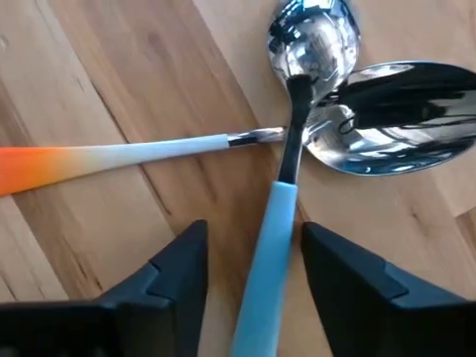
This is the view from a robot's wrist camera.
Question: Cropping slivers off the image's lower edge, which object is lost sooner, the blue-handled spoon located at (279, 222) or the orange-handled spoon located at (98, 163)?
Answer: the blue-handled spoon

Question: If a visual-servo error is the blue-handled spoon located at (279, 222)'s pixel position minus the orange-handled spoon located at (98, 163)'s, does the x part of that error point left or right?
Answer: right

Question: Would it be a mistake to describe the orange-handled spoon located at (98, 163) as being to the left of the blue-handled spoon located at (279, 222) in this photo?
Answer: no

